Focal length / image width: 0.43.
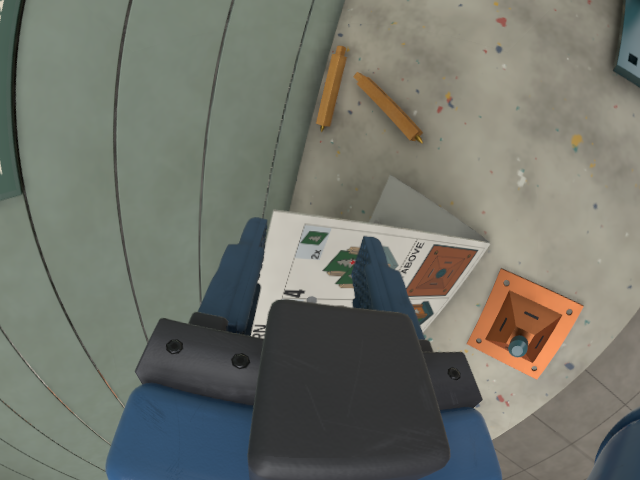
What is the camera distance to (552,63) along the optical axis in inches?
8.46

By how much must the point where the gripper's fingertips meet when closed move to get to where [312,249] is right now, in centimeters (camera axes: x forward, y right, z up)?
(11.2, -0.3, -0.5)

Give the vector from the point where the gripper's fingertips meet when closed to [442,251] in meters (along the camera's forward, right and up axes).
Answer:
(0.163, 0.156, -0.010)

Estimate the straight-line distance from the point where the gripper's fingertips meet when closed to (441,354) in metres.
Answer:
0.098

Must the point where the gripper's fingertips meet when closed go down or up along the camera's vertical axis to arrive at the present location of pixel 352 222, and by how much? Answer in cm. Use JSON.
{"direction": "up", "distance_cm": 2.1}

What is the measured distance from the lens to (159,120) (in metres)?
0.330

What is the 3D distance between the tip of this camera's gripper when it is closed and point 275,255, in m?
0.113

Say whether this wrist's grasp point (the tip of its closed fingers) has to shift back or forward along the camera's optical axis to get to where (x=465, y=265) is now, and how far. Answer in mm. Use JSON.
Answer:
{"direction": "forward", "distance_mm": 196}

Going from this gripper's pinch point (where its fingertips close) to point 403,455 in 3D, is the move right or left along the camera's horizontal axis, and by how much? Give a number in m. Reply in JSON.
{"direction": "right", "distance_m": 0.017}

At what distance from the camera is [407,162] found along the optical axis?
41.1cm

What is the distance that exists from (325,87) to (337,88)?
0.022m

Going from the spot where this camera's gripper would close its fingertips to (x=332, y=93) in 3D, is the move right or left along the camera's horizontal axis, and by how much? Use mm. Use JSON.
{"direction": "right", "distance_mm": 27}

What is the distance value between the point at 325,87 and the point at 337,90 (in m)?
0.023

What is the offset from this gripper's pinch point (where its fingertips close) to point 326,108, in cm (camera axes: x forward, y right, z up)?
(31.2, 1.7, 24.5)

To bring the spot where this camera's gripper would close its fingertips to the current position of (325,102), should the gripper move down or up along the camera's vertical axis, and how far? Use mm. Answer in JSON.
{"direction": "up", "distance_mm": 257}

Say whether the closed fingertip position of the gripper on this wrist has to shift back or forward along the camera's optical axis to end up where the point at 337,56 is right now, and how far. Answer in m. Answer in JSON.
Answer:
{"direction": "forward", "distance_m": 0.265}

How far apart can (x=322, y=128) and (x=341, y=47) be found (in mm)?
161

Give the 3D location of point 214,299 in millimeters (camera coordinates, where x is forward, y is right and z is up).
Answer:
(90, -37, -21)

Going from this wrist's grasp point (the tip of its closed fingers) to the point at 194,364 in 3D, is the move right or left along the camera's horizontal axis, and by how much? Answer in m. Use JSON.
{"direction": "left", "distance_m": 0.026}

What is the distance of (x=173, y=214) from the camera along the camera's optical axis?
0.434 m
